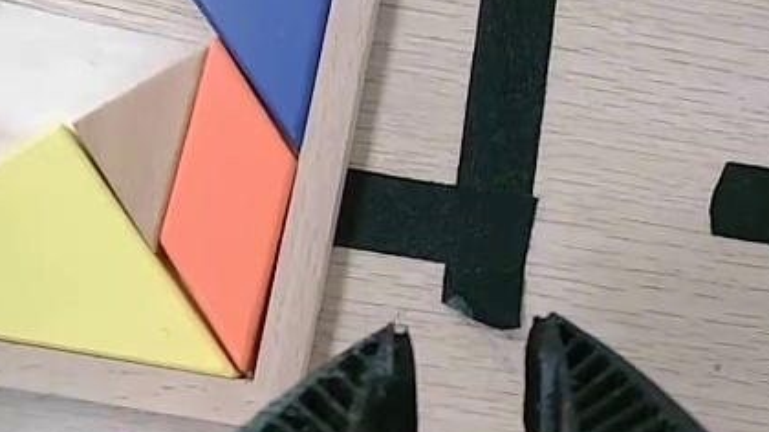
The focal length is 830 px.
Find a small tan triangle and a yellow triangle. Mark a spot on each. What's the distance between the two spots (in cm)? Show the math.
Small tan triangle: at (132, 134), depth: about 18.7 cm
Yellow triangle: at (32, 257), depth: about 18.3 cm
Difference across the image: about 3.4 cm
Depth difference = 18.7 - 18.3 = 0.4 cm
Straight-line distance = sqrt(difference across the image^2 + depth difference^2) = sqrt(3.4^2 + 0.4^2) = 3.4 cm
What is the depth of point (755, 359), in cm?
20.0
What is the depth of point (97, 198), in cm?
18.5
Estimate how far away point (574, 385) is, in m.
0.114
